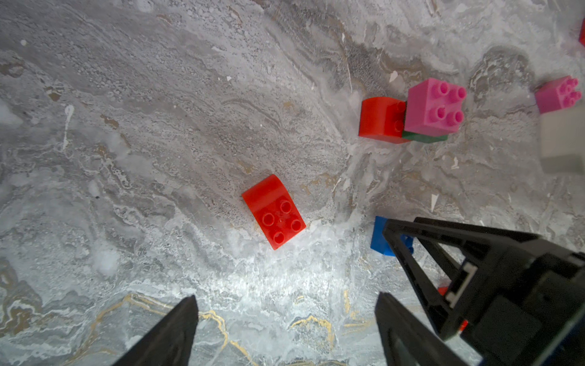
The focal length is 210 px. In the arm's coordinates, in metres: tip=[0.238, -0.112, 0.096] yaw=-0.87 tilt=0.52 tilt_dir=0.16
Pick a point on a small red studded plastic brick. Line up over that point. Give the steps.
Small red studded plastic brick: at (269, 201)
Spot straight below the gripper: (260, 249)
Offset right in the picture ≈ 0.004 m
Offset up in the picture ≈ 0.039 m
Picture right, in the arm's axes = (cos(yaw), sin(yaw)) = (cos(-0.87), sin(-0.87)) = (0.645, -0.764)
Picture up, in the arm's axes = (-sin(yaw), cos(yaw)) = (0.764, 0.645)
Move = offset right · picture right + offset up · picture up = 0.004 · (0.645, -0.764) + 0.039 · (0.764, 0.645) = (0.032, 0.022) m
New position = tip + move = (0.238, -0.112) + (0.032, 0.022) = (0.270, -0.090) m
Distance to move = √(0.032² + 0.022²) = 0.039 m
Lined up to begin with (within 0.02 m)? 0.039 ≥ 0.02, so no
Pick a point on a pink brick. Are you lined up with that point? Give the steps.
Pink brick: at (435, 116)
Spot straight below the gripper: (260, 249)
Offset right in the picture ≈ 0.111 m
Offset up in the picture ≈ 0.093 m
Picture right, in the arm's axes = (cos(yaw), sin(yaw)) = (cos(-0.87), sin(-0.87)) = (0.645, -0.764)
Picture up, in the arm's axes = (-sin(yaw), cos(yaw)) = (0.764, 0.645)
Move = offset right · picture right + offset up · picture up = 0.111 · (0.645, -0.764) + 0.093 · (0.764, 0.645) = (0.143, -0.025) m
New position = tip + move = (0.238, -0.112) + (0.143, -0.025) = (0.381, -0.137) m
Distance to move = √(0.143² + (-0.025)²) = 0.145 m
Lined up (within 0.02 m)? 0.145 ≥ 0.02, so no
